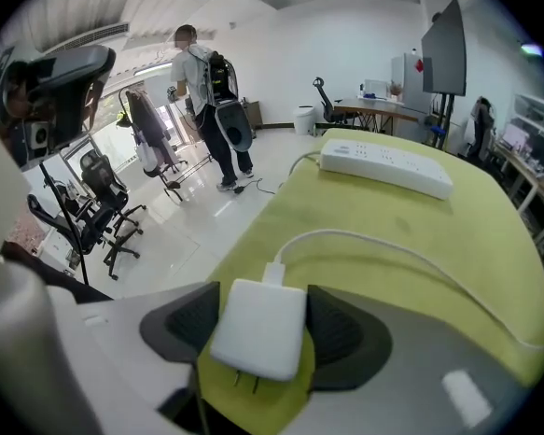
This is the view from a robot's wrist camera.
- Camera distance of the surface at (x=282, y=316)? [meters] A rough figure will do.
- Approximately 0.07 m
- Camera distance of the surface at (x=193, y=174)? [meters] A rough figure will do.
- Approximately 2.19 m
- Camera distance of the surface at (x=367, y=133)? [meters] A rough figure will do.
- Approximately 0.34 m
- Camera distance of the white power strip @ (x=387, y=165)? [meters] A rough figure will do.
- Approximately 0.16 m
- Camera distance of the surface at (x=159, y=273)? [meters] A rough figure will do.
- Approximately 0.98 m
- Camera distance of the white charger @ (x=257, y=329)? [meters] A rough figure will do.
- Approximately 0.07 m
